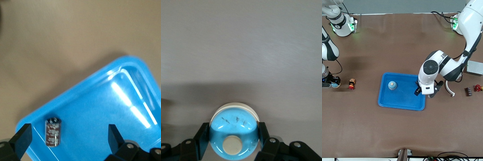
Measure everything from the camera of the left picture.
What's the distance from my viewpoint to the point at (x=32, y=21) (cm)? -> 22.8 cm.
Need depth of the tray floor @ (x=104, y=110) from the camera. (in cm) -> It's about 25.1 cm away.
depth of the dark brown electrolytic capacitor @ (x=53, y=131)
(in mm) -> I'd say 229 mm.
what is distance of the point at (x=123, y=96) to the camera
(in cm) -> About 24.6 cm.
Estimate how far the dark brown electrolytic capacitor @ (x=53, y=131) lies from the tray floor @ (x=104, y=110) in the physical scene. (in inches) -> Around 4.0 in.
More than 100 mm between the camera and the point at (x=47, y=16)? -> Yes.
